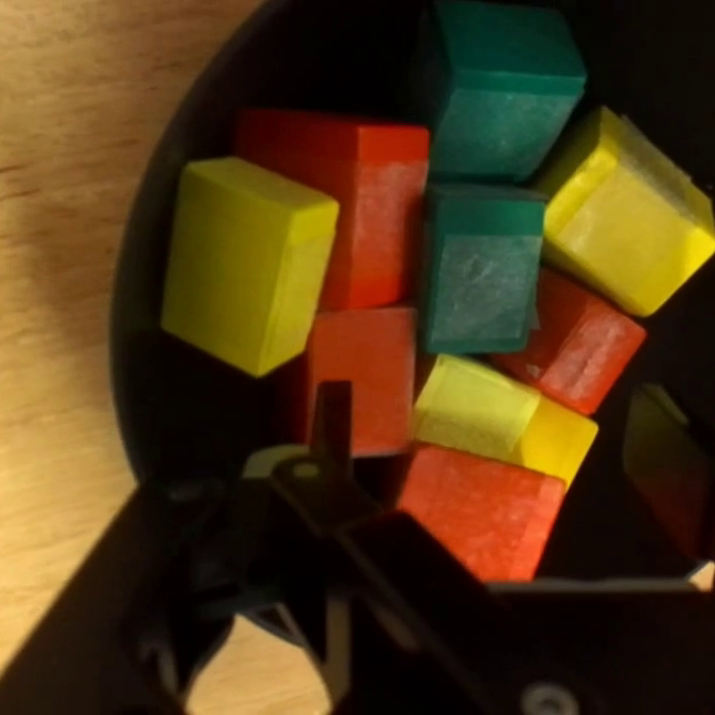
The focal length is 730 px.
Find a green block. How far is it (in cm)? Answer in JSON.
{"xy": [507, 109], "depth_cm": 16.5}
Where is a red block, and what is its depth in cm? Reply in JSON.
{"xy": [484, 510], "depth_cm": 18.7}
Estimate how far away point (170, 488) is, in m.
0.112
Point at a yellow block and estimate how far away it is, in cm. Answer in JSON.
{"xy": [629, 218], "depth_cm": 17.6}
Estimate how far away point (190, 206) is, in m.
0.150
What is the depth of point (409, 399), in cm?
18.0
